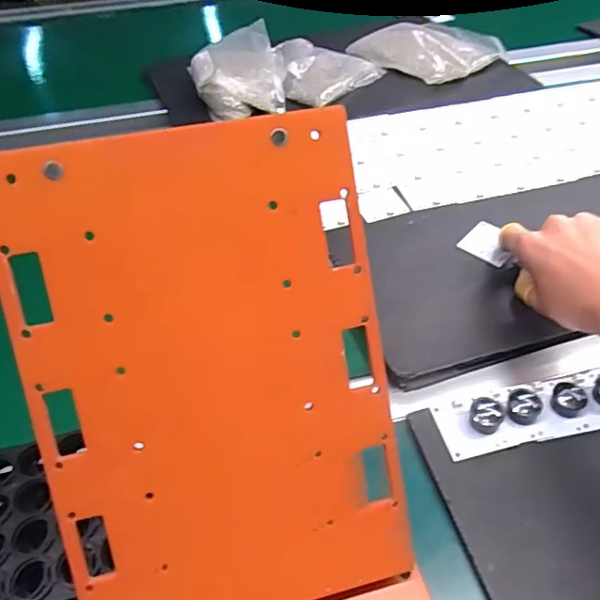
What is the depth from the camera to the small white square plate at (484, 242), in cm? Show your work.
Edge pixels: (462, 237), (513, 263)
Actual span across the view ≈ 5.3 cm
Span in pixels = √((513 − 462)² + (263 − 237)²) = 57 px
Focal length ≈ 540 px
Depth = focal length × actual span ÷ span in pixels = 540 × 5.3 ÷ 57 = 50.2 cm
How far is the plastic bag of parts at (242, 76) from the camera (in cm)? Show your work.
Edge pixels: (244, 27), (279, 113)
Actual span across the view ≈ 12.4 cm
Span in pixels = √((279 − 244)² + (113 − 27)²) = 93 px
Depth = focal length × actual span ÷ span in pixels = 540 × 12.4 ÷ 93 = 72.0 cm
